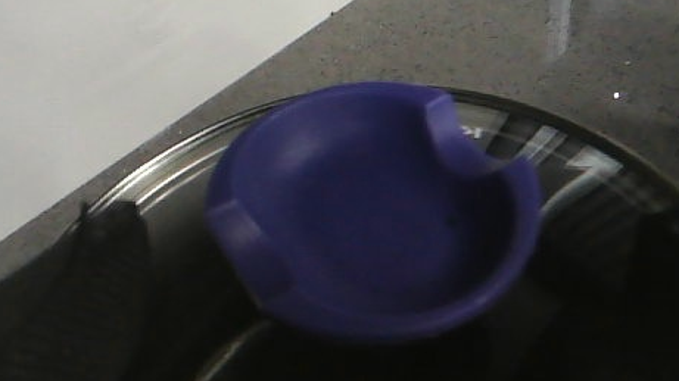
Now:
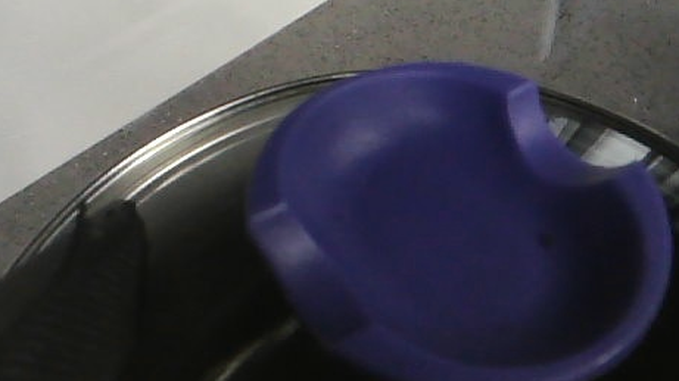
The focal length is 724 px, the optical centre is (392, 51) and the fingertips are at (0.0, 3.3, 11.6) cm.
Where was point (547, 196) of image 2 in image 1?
[453, 185]
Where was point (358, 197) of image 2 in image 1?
[301, 193]
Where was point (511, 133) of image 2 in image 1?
[429, 136]
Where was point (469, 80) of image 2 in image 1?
[395, 95]
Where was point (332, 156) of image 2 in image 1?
[280, 163]
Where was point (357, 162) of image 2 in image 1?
[302, 166]
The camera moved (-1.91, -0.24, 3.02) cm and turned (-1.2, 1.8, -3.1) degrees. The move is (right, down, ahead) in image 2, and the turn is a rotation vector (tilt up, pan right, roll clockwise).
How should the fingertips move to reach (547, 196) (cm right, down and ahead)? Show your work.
Same point in image 1: (453, 185)
Lens distortion: small
Without the rotation = (453, 185) rotated by (1.2, -1.8, 3.1) degrees = (423, 172)
Disparity in x = 423 − 547 = -124 px
Pixels from centre = 423 − 392 = 31 px
Depth = (focal length × move right − pixels from centre × move ahead) / disparity = (724 × (-1.91) − 31 × 3.02) / (-124) = (-1382.84 − 93.62) / (-124) = -1476.46 / (-124) = 11.9 cm
Right of the camera = (x − centre x) × depth / focal length = (547 − 392) × 11.9 / 724 = 2.5 cm
Down from the camera = (y − centre y) × depth / focal length = (196 − 51) × 11.9 / 724 = 2.4 cm
From the fingertips = (right, down, depth) − fingertips = (2.5, 2.4, 11.9) − (0.0, 3.3, 11.6) = (2.5, -0.9, 0.3) cm
If I closed now, would that point be between the fingertips? maybe
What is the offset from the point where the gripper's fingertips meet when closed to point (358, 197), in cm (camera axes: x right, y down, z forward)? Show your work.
Same point in image 1: (301, 193)
Lens distortion: small
Without the rotation = (301, 193) rotated by (1.2, -1.8, 3.1) degrees = (271, 172)
Disparity in x = 271 − 358 = -87 px
Pixels from centre = 271 − 392 = -121 px
Depth = (focal length × move right − pixels from centre × move ahead) / disparity = (724 × (-1.91) − (-121) × 3.02) / (-87) = (-1382.84 − (-365.42)) / (-87) = -1017.42 / (-87) = 11.7 cm
Right of the camera = (x − centre x) × depth / focal length = (358 − 392) × 11.7 / 724 = -0.5 cm
Down from the camera = (y − centre y) × depth / focal length = (197 − 51) × 11.7 / 724 = 2.4 cm
From the fingertips = (right, down, depth) − fingertips = (-0.5, 2.4, 11.7) − (0.0, 3.3, 11.6) = (-0.5, -0.9, 0.1) cm
If I closed now, would that point be between the fingertips? yes
